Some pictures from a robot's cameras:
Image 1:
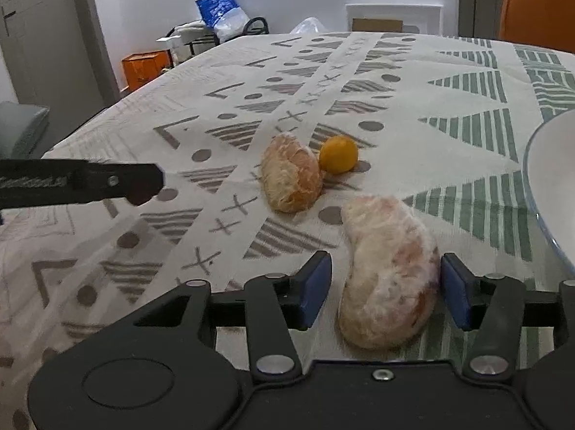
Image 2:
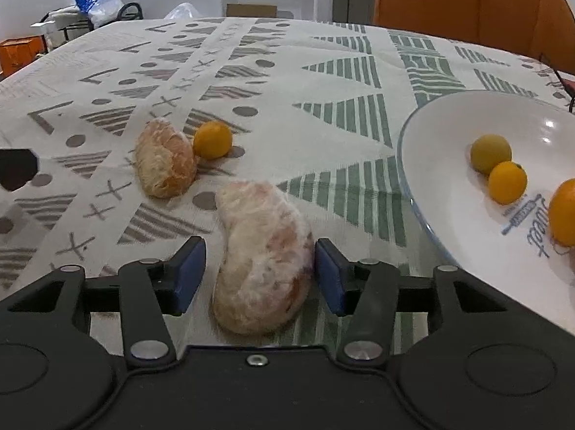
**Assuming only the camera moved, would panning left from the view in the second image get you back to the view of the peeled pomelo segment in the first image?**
Yes

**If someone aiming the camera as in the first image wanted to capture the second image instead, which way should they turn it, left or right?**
Right

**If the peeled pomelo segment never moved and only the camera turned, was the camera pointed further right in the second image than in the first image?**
Yes

